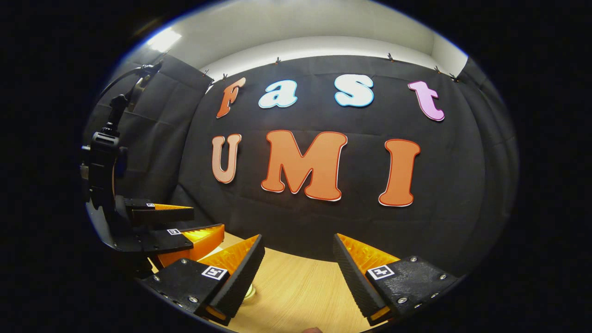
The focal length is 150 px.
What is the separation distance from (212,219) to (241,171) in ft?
1.52

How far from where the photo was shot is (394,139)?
0.50 meters

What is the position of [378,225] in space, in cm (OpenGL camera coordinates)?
(33.6, -25.8, -51.9)

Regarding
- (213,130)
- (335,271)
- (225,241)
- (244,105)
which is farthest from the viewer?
(213,130)

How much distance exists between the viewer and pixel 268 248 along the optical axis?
27.57 inches

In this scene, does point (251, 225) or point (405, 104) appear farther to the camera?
point (251, 225)

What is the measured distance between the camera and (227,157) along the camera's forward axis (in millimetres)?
776

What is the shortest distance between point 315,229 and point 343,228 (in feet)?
0.41

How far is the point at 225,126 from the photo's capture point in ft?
2.69

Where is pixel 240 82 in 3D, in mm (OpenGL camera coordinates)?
(-420, 738, -845)

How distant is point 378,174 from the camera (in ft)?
1.72

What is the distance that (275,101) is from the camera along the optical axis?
0.71 m

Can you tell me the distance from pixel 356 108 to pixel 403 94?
27.2 centimetres

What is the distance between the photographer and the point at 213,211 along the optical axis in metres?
0.81

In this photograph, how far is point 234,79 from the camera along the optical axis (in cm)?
87.8

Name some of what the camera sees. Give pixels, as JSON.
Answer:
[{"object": "cable", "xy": [113, 83]}, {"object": "table", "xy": [296, 286]}, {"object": "suitcase", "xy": [250, 292]}]

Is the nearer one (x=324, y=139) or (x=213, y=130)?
(x=324, y=139)

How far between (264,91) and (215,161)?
564 mm
